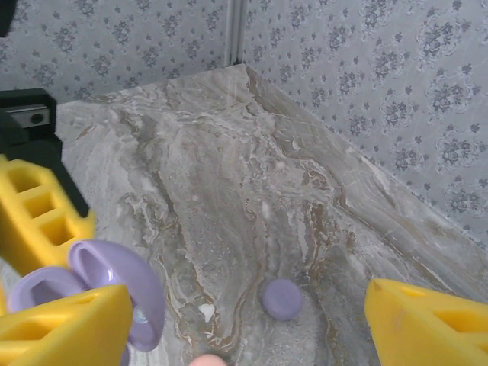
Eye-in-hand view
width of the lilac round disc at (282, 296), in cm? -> The lilac round disc at (282, 296) measures 4.8 cm across.
